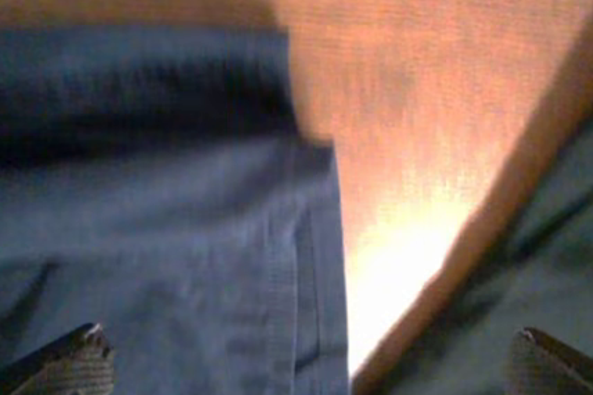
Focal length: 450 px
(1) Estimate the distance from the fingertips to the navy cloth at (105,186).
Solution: roughly 102 mm
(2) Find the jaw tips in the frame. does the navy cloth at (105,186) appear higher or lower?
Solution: higher
